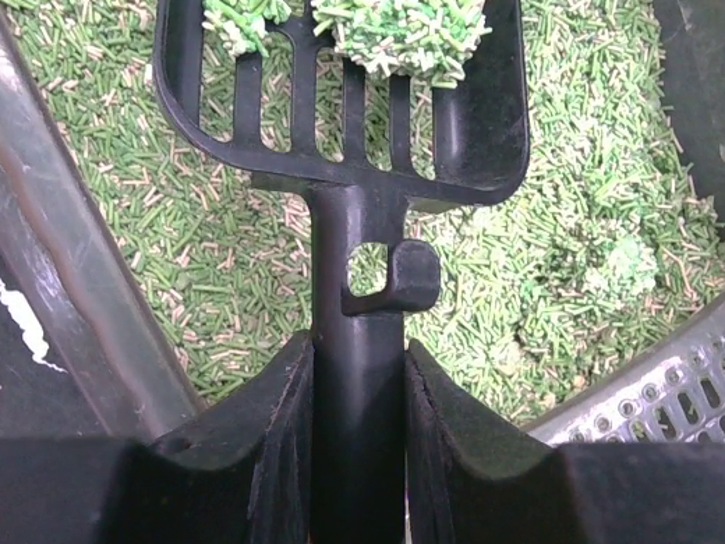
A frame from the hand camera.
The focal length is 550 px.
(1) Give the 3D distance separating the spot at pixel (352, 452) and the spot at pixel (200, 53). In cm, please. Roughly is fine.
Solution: 10cm
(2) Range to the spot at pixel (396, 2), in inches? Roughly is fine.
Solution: 6in
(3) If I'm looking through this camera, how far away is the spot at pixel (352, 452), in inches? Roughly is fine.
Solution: 5in
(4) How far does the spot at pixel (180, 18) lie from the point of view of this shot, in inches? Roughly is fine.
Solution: 5in
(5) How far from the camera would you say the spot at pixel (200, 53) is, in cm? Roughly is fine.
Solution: 13cm
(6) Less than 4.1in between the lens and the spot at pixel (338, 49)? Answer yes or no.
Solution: no
